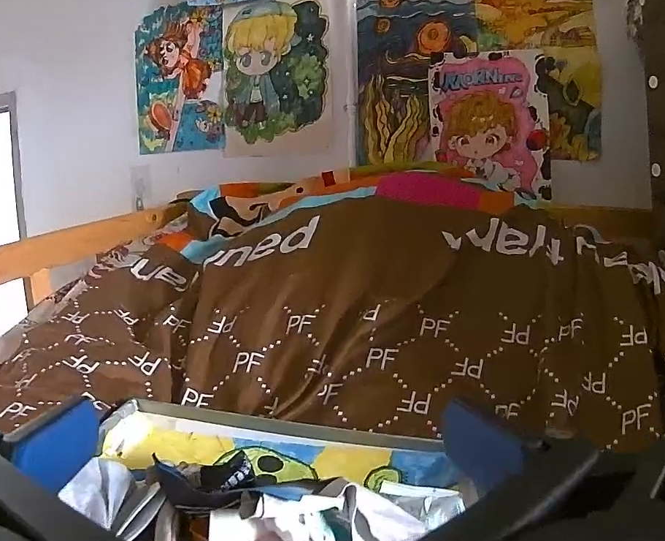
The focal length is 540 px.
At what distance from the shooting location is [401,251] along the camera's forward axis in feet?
2.275

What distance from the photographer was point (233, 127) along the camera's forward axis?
1204 millimetres

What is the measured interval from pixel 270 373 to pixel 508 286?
0.303 m

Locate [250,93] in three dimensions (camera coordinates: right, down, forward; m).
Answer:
(-0.182, -0.403, 1.176)

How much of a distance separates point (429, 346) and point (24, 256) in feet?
1.917

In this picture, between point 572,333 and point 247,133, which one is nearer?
point 572,333

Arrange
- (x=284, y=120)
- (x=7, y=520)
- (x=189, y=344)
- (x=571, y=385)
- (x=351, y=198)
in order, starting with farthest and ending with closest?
1. (x=284, y=120)
2. (x=351, y=198)
3. (x=189, y=344)
4. (x=571, y=385)
5. (x=7, y=520)

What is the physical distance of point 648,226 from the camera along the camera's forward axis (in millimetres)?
918

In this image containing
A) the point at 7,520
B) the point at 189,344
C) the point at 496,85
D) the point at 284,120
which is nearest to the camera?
the point at 7,520

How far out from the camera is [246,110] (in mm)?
1188

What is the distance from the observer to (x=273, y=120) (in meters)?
1.176

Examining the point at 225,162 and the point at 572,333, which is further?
the point at 225,162

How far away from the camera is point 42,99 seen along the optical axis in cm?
134.8

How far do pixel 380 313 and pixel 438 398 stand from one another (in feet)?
0.384

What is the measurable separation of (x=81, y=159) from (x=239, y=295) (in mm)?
929

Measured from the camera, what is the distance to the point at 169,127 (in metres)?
1.249

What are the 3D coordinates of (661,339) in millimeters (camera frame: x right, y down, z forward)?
(391, 80, 550)

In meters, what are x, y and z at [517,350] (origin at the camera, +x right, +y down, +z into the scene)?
(0.207, 0.088, 0.575)

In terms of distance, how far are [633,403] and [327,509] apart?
34.6 centimetres

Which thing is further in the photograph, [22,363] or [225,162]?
[225,162]

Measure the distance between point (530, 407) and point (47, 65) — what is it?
4.877ft

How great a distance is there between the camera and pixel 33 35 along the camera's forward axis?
4.316ft

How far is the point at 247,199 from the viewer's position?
42.74 inches
